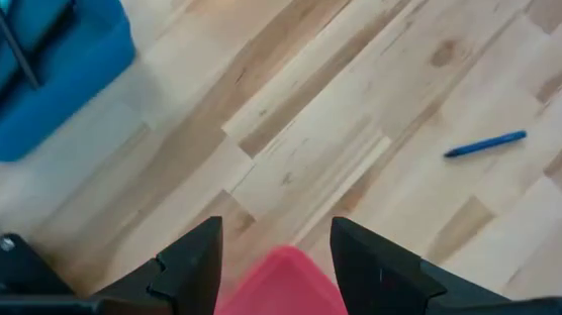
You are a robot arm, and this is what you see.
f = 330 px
Q1. Right or left: which way to slide the gripper toward the dark blue pen?
A1. Right

Q2. In the direction the gripper is pointing, how far off is the dark blue pen?
A2. 9.2 inches

